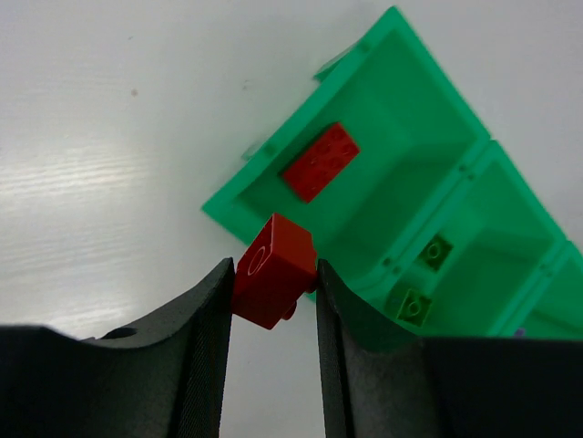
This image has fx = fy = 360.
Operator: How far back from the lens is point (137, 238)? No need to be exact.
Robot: Around 0.27 m
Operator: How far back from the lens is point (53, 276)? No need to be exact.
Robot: Around 0.25 m
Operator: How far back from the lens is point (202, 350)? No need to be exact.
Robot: Around 0.09 m
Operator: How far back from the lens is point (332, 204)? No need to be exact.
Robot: Around 0.31 m
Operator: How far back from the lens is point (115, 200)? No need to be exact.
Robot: Around 0.26 m
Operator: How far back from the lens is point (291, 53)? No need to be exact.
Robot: Around 0.28 m
